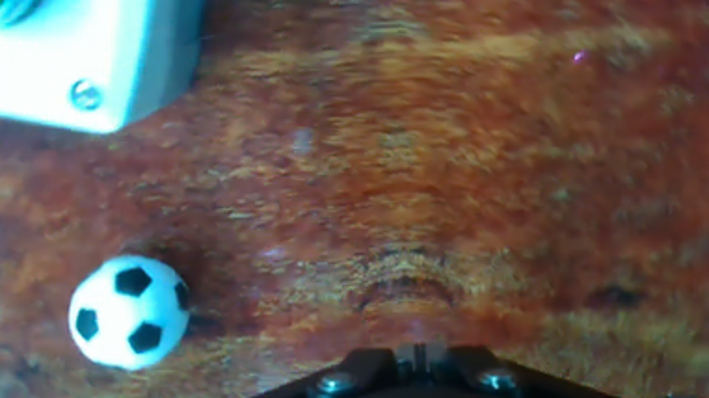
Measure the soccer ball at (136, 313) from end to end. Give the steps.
Physical size ≈ 3.5 cm
Edges: (74, 298), (187, 326)
Size in the image = √((187 - 74)² + (326 - 298)²) = 116 px
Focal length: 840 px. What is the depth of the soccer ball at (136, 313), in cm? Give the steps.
Depth = focal length × physical size / size in the image = 840 × 3.5 / 116 = 25.3 cm
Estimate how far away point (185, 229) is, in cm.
28.5
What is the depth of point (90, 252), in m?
0.284
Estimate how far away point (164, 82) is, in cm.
23.7
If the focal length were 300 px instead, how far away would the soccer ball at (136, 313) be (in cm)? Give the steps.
Depth = focal length × physical size / size in the image = 300 × 3.5 / 116 = 9.1 cm
